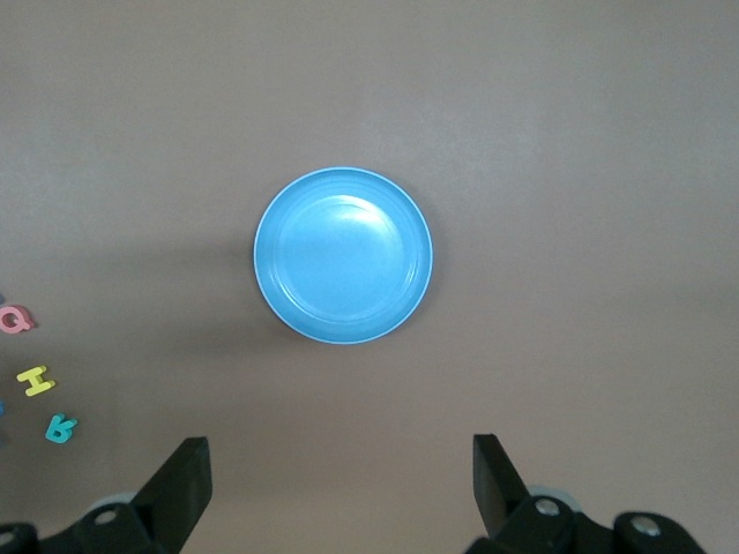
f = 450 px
(1) I want to know how far the blue plate located at (342, 255) is from the camera.
Solution: 512mm
(2) Given 300mm, is the point at (550, 74) nearer the camera than that?
Solution: no
(3) depth of the point at (372, 386)
Solution: 545mm
(4) Compute the depth of the point at (118, 134) in camera coordinates.
Solution: 490mm
(5) What distance is the point at (237, 60) from the camera at?
Solution: 479mm
(6) Estimate the distance that separates the point at (435, 221) and the blue plate located at (342, 255).
Solution: 114mm
(7) need distance the point at (372, 386) to the point at (118, 134)
Solution: 408mm
